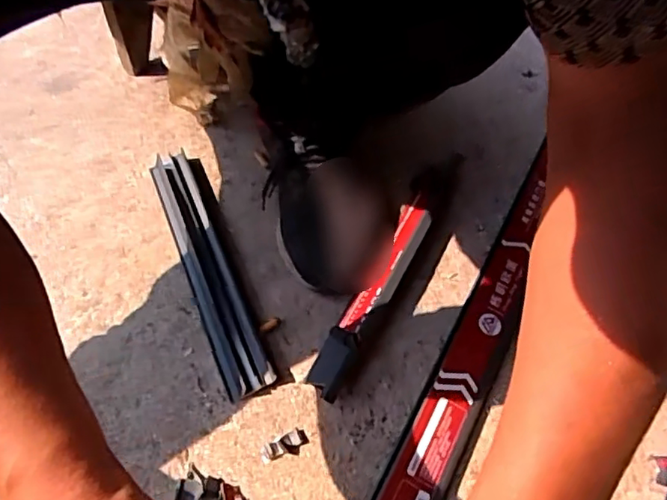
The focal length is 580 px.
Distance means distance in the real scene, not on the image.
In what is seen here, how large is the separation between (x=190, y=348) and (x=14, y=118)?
0.436 meters

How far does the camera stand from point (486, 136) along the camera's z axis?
0.718m

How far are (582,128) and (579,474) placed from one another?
0.170 m

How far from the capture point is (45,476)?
0.875 feet

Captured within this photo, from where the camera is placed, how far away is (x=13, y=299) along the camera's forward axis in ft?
1.018

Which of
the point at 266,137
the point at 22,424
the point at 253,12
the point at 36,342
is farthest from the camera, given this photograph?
the point at 266,137

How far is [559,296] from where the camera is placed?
0.283 meters

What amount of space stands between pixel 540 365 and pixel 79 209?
57.0cm

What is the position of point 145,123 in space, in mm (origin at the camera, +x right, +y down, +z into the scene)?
(-244, -164, 767)

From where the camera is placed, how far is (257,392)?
539 mm

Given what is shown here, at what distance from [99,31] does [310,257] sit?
0.544m

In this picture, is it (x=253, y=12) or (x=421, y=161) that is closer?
(x=253, y=12)

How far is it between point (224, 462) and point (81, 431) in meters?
0.241

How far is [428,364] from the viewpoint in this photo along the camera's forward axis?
545 mm

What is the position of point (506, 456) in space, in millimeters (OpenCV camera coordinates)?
(85, 101, 280)

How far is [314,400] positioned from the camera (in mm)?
537

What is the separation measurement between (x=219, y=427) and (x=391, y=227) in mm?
276

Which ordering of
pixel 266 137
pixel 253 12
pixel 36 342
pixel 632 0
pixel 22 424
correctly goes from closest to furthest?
pixel 632 0, pixel 22 424, pixel 36 342, pixel 253 12, pixel 266 137

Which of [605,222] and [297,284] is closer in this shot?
[605,222]

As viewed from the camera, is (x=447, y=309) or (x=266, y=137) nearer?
(x=447, y=309)

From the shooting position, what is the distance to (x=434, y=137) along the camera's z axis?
684 millimetres

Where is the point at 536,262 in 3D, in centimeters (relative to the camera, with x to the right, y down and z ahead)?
(11.1, 0.7, 31.3)

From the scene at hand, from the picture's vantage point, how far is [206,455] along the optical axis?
1.686 feet
